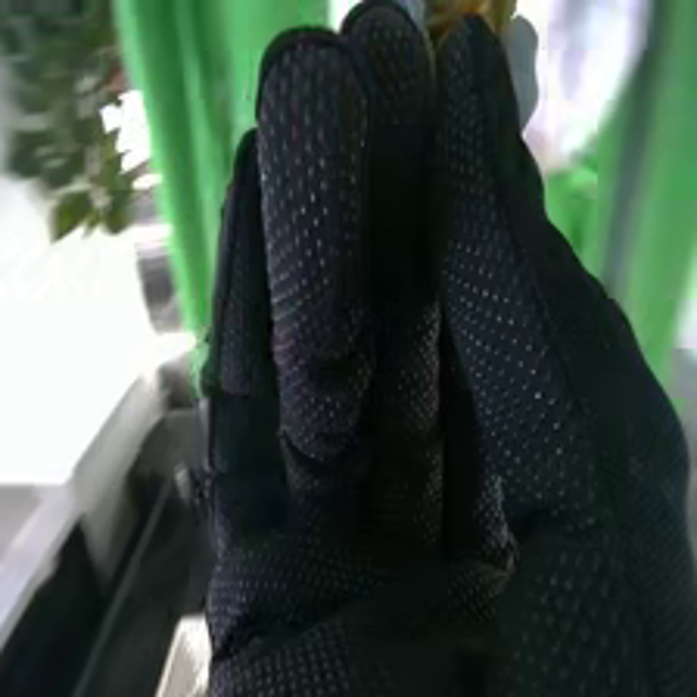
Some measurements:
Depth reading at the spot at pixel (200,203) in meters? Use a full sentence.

The spot at pixel (200,203) is at a depth of 1.36 meters.

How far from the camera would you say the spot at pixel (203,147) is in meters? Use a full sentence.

The camera is separated from the spot at pixel (203,147) by 1.28 meters.

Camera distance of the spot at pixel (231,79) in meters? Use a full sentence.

The distance from the camera to the spot at pixel (231,79) is 1.20 meters.

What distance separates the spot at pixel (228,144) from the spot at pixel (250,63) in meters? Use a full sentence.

The spot at pixel (228,144) and the spot at pixel (250,63) sit about 0.19 meters from each other.

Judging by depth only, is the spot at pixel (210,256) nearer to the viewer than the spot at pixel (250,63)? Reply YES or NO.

NO.

